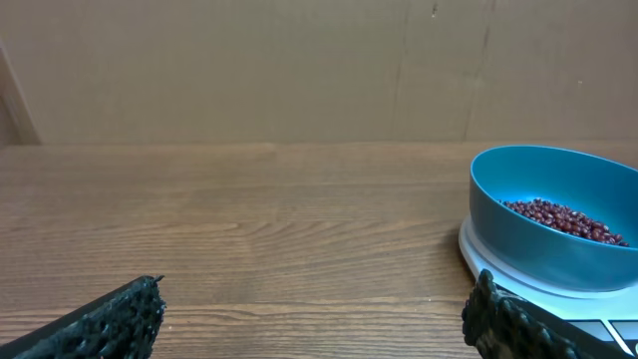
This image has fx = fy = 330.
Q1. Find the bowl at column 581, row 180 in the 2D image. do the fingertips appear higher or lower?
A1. Lower.

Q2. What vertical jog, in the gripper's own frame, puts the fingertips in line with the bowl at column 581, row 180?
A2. 3.0 inches down.

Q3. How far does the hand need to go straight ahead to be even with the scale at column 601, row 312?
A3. 4.7 inches.

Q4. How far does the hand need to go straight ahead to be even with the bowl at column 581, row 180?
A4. 9.1 inches.

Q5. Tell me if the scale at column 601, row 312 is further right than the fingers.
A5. Yes.

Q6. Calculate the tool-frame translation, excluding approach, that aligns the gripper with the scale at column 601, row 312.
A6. 9.1 inches to the right; 5.6 inches down.

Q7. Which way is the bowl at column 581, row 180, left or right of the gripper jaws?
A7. Right.

